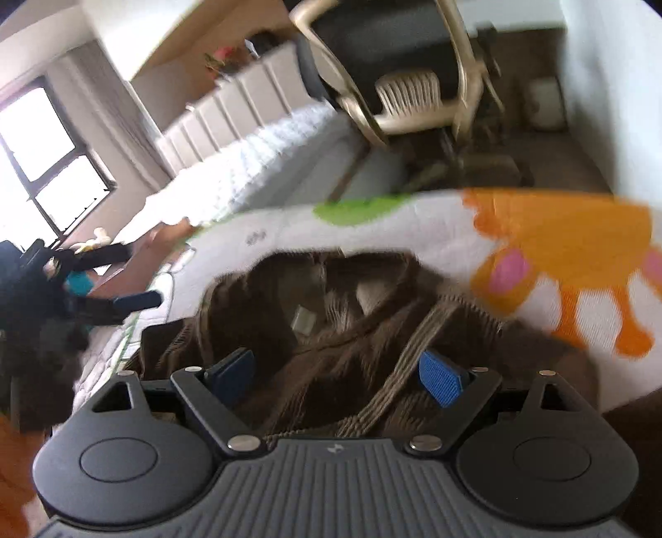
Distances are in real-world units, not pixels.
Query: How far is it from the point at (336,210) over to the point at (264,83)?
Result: 123.0 centimeters
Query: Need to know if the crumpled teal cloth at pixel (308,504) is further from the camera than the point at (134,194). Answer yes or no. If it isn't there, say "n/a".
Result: n/a
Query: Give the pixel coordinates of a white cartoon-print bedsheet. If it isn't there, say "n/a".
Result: (414,232)
